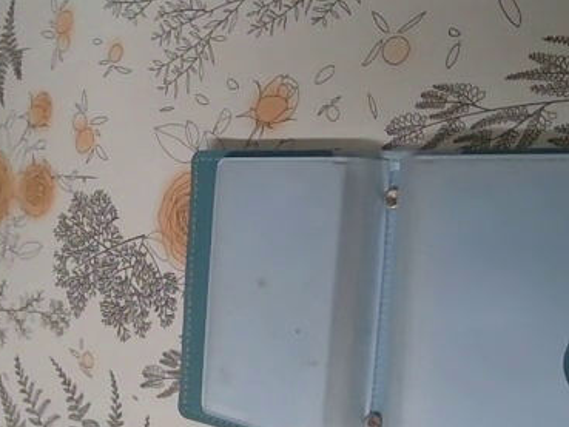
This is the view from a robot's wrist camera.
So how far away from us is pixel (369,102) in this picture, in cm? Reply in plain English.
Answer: From the viewpoint of this photo, pixel (369,102) is 20.3 cm away.
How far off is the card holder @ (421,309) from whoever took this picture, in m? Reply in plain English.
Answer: From the lens, the card holder @ (421,309) is about 0.181 m away.
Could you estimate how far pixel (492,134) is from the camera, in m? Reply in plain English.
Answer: Relative to the camera, pixel (492,134) sits at a depth of 0.182 m.
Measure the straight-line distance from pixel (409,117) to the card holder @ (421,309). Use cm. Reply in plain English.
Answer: Pixel (409,117) and the card holder @ (421,309) sit about 6.0 cm from each other.
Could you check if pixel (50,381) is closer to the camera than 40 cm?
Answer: Yes.
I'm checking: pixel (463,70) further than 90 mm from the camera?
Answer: Yes.
